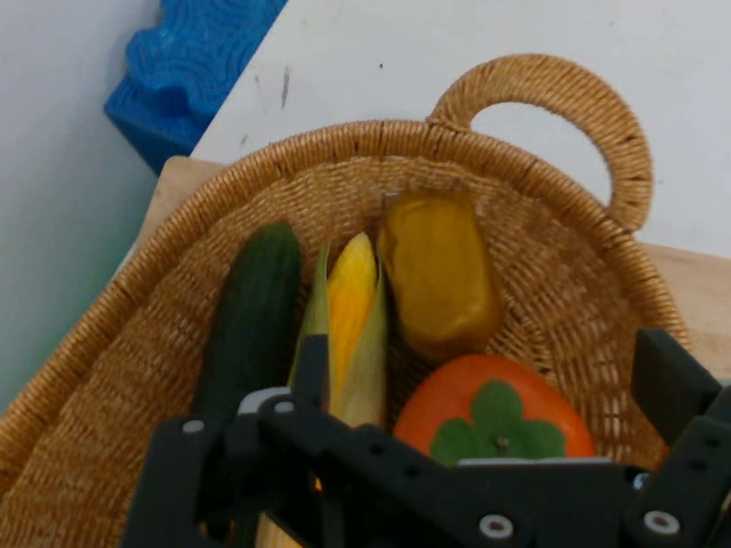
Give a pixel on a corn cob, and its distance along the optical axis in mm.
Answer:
[348, 320], 347 mm

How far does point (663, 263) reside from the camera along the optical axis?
39.9 centimetres

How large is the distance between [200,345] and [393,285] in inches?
4.51

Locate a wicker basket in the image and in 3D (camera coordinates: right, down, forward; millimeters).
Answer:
(537, 204), at (89, -36, 361)

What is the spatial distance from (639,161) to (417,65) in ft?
0.650

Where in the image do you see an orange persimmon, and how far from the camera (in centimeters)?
(491, 416), 30.1 centimeters

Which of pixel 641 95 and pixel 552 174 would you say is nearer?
pixel 552 174

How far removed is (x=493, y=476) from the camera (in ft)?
0.376

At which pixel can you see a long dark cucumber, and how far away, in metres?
(250, 308), 0.355 metres

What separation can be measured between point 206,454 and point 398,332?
0.810 ft

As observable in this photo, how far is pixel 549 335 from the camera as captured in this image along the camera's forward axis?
1.241 feet

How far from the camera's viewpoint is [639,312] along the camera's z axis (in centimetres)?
32.4

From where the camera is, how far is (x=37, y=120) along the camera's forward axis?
0.520 metres

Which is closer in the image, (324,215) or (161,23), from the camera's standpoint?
(324,215)

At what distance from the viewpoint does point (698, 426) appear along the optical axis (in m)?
0.117

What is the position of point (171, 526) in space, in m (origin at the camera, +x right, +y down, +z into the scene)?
(-0.028, 0.037, 0.100)

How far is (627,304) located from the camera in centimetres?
33.3

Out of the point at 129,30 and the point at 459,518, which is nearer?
the point at 459,518

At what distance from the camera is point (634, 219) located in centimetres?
31.9

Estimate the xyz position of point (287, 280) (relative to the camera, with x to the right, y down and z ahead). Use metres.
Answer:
(-0.042, 0.004, 0.370)

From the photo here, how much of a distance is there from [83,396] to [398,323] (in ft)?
0.527
